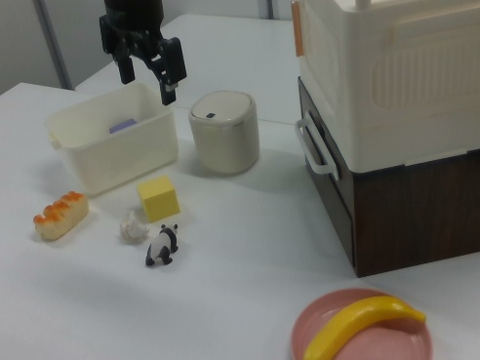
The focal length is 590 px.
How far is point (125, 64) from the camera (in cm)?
88.1
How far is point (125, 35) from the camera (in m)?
0.820
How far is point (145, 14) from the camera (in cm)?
76.9
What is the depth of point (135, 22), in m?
0.770
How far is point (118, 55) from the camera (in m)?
0.852
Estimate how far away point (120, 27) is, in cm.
77.8
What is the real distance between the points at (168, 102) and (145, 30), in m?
0.113
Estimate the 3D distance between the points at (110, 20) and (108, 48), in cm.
9.2
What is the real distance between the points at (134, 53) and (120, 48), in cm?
2.3
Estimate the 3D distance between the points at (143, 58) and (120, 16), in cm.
6.8
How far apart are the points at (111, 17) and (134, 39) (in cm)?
4.9
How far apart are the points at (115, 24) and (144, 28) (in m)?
0.039
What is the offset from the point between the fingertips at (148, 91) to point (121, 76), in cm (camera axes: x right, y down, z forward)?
-4.3, -2.3, 1.0
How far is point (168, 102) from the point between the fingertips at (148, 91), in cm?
4.9
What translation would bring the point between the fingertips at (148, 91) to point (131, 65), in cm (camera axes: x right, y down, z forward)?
-2.9, -4.0, 1.3
